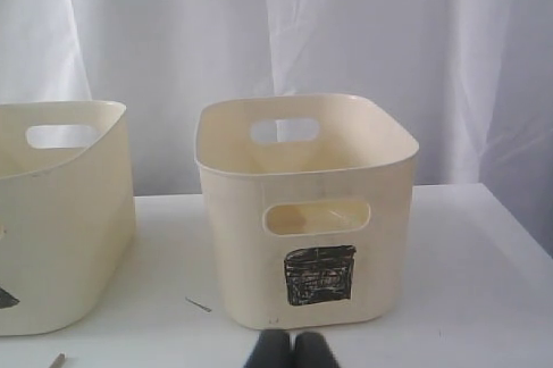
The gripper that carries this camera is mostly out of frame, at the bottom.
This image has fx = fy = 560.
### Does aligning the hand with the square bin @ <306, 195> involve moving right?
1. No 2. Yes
2

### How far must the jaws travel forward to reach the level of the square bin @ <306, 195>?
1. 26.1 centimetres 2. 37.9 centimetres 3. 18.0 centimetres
1

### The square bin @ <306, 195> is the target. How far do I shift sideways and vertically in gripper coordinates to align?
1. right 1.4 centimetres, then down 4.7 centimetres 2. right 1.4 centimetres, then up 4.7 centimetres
1

